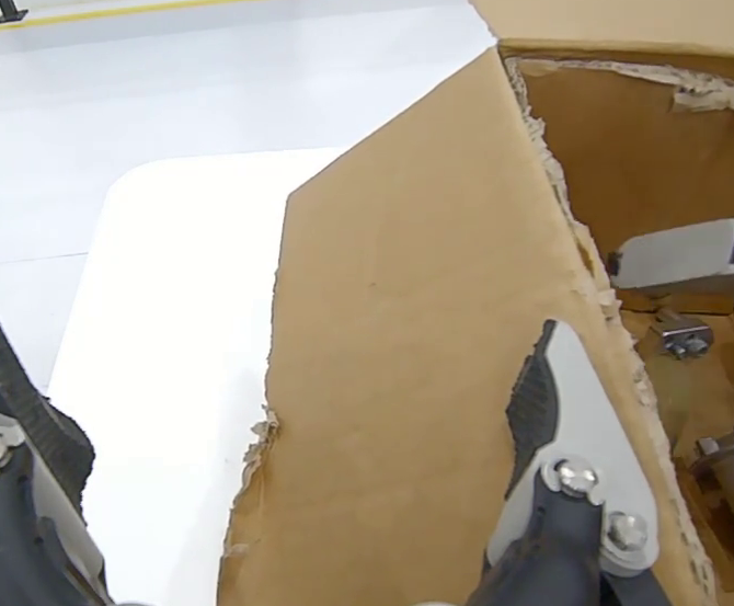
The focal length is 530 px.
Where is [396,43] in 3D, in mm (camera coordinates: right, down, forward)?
(120, -1068, 2202)

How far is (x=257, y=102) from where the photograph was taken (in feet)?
6.131

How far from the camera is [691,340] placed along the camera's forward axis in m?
0.312

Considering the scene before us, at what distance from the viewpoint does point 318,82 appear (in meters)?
1.971

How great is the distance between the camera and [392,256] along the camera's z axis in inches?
6.90

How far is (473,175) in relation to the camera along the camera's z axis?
0.559 ft

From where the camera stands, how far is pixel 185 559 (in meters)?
0.229

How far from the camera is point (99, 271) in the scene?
350 mm

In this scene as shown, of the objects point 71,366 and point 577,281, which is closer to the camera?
point 577,281

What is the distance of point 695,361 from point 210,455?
0.280 meters

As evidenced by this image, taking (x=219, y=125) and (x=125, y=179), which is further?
(x=219, y=125)

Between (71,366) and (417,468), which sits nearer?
(417,468)

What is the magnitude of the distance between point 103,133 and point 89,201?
1.249ft

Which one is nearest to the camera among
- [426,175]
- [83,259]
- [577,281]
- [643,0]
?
[577,281]

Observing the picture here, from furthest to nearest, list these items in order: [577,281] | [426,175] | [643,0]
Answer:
[643,0] → [426,175] → [577,281]

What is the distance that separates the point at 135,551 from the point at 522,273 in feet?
0.690

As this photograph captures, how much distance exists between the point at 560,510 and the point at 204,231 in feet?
1.124

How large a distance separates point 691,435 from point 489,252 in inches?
8.47

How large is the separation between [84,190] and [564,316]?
1.697 m

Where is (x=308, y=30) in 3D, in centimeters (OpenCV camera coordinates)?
(-25.1, -119.2, 228.0)

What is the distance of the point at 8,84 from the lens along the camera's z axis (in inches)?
76.34

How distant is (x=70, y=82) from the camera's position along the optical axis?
195.9 cm

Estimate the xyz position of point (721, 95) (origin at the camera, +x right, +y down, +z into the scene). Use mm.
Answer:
(151, -88, 242)
